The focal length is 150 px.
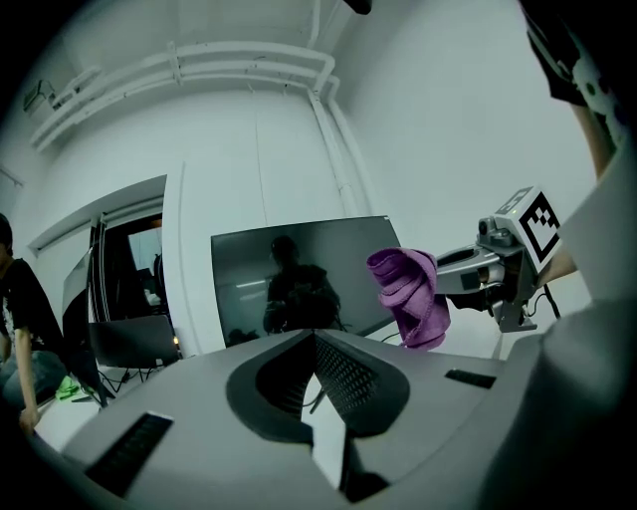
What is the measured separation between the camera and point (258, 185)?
0.82m

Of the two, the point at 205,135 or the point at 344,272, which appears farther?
the point at 205,135

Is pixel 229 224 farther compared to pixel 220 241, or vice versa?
pixel 229 224

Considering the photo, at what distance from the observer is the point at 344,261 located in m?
0.45

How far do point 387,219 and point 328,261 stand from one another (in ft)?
1.06

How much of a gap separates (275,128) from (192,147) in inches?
24.36

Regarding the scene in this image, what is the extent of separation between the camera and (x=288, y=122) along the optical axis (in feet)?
3.27

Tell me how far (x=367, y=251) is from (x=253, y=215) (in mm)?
636

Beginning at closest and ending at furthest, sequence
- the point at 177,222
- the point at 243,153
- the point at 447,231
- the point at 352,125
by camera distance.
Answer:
the point at 177,222, the point at 447,231, the point at 243,153, the point at 352,125

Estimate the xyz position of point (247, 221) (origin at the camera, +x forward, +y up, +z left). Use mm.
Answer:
(768, 177, 378)

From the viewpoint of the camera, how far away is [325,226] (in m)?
0.47

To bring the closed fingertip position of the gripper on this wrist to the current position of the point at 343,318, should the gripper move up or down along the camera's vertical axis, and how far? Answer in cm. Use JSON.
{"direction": "down", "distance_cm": 12.2}

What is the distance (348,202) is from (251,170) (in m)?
0.65

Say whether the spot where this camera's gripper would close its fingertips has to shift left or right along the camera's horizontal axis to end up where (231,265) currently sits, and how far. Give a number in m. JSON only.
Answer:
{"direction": "left", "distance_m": 0.227}

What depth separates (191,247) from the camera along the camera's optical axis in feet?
2.10

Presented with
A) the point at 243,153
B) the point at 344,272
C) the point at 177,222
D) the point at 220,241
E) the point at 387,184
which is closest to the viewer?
the point at 220,241

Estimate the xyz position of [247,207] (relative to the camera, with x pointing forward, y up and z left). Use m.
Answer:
(0.779, 0.261, 0.389)

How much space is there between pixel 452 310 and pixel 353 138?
1.42m

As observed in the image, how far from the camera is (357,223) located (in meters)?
0.51

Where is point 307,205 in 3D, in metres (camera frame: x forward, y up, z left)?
(0.907, 0.302, 0.060)

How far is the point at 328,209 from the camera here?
95.5 centimetres

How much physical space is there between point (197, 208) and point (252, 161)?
17.63 inches

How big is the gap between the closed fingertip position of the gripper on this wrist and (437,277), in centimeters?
13.7

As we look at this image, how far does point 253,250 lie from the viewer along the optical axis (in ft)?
1.26

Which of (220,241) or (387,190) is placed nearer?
(220,241)

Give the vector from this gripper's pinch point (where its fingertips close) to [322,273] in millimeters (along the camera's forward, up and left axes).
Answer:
(307, -1, -10)

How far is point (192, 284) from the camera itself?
0.61 metres
